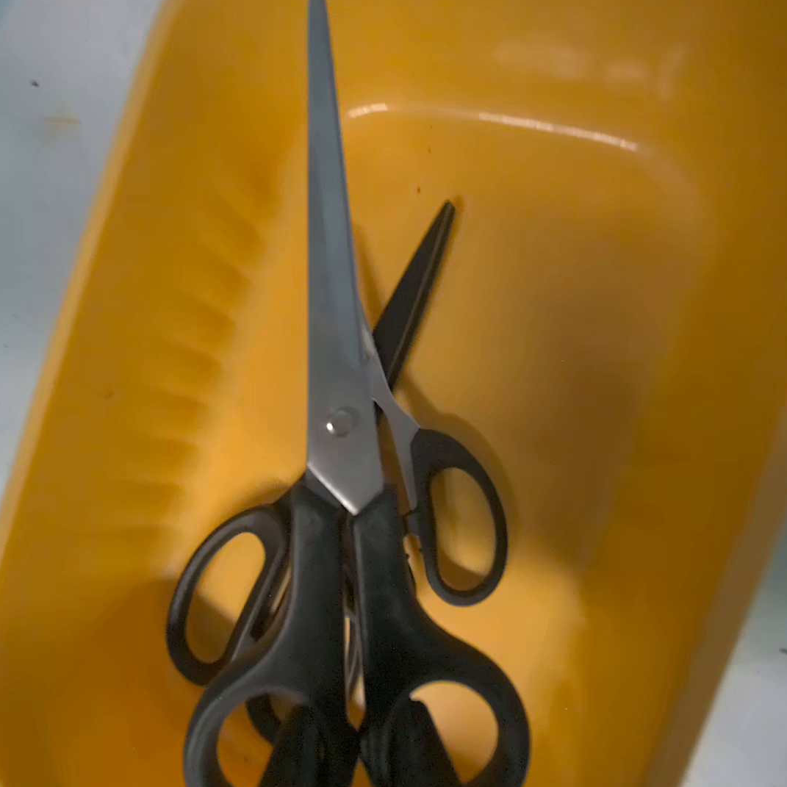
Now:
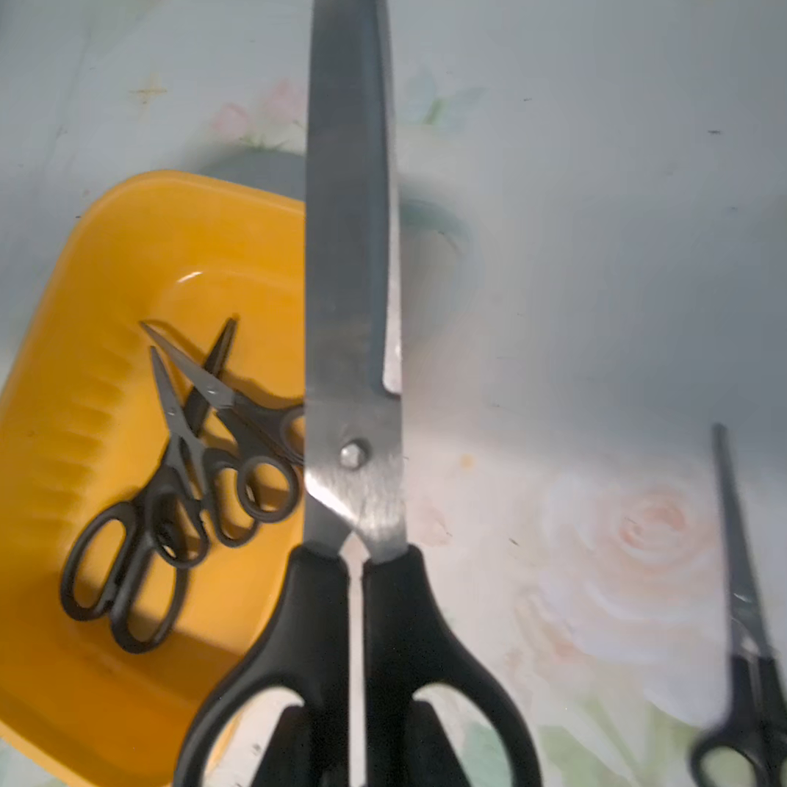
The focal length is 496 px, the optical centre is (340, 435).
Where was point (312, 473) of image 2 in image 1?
moved
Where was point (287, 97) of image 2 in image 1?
out of view
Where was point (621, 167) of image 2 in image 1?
out of view
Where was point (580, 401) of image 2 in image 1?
out of view
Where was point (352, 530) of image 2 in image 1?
moved
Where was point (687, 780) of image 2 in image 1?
out of view
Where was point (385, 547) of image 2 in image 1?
moved
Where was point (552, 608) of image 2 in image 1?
out of view
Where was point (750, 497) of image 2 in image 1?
out of view
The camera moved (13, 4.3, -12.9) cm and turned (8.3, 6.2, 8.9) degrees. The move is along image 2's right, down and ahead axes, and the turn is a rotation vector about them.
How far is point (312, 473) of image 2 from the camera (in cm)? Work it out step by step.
Match in image 1: it moved, so can't triangulate
Depth ≈ 8.5 cm
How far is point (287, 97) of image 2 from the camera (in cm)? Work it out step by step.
Match in image 1: out of view, so can't triangulate
Depth ≈ 31.3 cm
